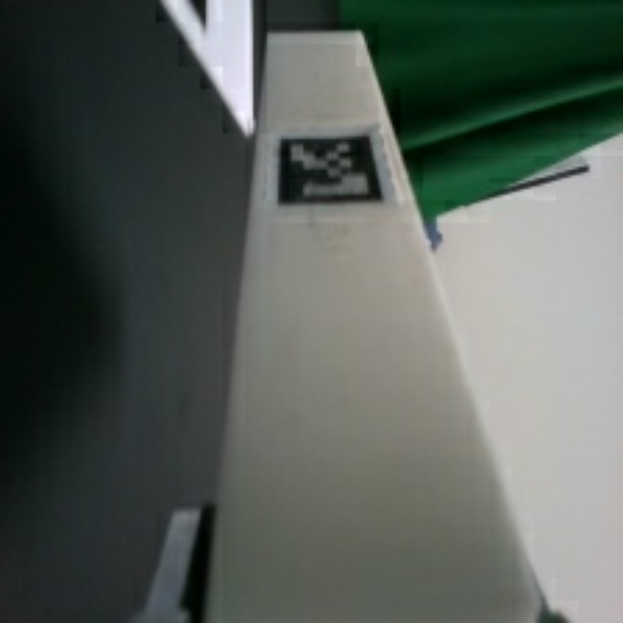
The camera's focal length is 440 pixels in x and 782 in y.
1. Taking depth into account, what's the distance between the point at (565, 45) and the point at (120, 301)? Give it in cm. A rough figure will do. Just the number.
81
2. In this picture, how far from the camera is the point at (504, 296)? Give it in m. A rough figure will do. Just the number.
1.66
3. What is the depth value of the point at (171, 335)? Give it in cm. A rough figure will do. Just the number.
17
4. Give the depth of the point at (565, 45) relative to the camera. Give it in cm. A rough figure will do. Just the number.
74
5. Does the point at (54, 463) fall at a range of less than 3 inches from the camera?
no
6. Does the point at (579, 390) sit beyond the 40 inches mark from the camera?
yes
